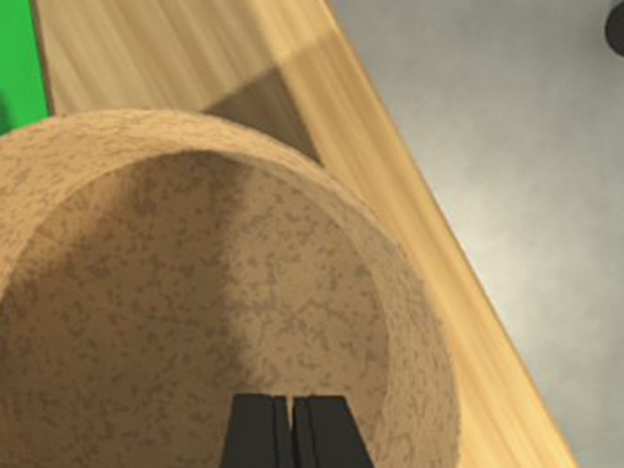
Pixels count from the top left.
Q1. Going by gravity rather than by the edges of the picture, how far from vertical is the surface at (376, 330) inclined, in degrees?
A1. 89°

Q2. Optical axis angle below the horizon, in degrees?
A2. 83°

